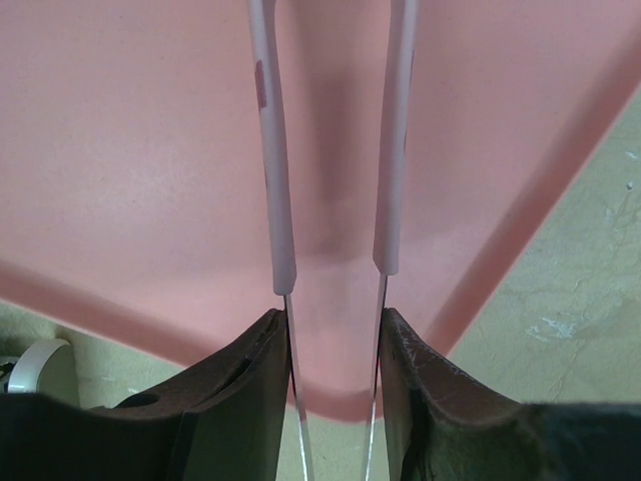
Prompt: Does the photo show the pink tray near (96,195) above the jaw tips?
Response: yes

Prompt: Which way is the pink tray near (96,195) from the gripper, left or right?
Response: left

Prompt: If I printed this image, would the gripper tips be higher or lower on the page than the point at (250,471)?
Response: higher

